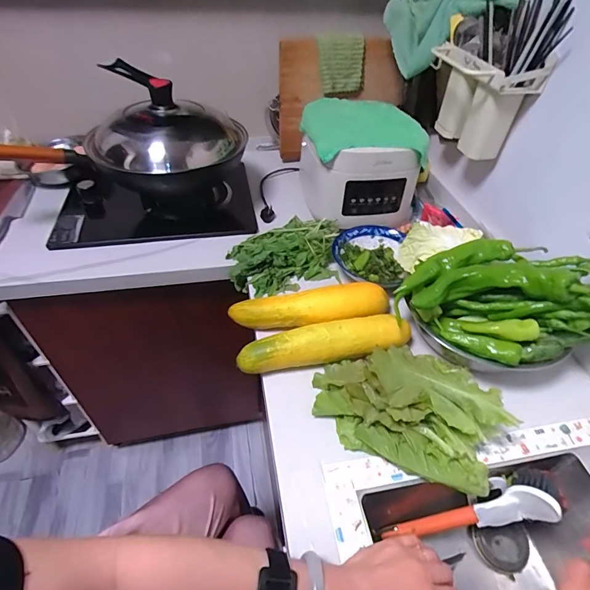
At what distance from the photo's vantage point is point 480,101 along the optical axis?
703 millimetres

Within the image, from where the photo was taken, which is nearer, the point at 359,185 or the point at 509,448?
the point at 509,448

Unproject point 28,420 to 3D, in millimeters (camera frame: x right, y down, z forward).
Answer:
(-734, 344, 1035)

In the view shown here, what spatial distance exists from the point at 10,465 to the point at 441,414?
1279 mm

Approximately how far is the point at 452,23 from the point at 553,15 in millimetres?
178

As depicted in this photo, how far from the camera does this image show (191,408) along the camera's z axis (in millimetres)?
1106

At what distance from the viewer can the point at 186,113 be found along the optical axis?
76.3 cm

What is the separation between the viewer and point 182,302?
0.770 meters

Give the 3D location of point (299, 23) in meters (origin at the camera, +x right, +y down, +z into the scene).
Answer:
(0.011, -0.665, 0.922)

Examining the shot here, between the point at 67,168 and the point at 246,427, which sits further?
the point at 246,427

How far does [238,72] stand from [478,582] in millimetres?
1273

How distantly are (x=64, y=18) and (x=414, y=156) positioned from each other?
720 millimetres

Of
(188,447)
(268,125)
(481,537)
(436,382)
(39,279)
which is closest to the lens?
(436,382)

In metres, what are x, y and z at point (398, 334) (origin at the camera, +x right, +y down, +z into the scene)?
(0.159, 0.060, 0.583)

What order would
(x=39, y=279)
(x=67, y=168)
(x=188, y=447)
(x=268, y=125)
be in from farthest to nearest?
(x=188, y=447) → (x=268, y=125) → (x=67, y=168) → (x=39, y=279)

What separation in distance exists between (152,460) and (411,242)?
3.529 ft

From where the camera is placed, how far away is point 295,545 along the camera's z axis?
42.1 centimetres

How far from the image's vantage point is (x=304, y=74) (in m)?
0.908

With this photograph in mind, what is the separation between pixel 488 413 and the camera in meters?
0.465

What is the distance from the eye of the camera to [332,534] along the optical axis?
432 millimetres

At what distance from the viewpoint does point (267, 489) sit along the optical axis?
1.167 metres

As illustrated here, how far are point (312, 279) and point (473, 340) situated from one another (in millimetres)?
307

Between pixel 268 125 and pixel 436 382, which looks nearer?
pixel 436 382
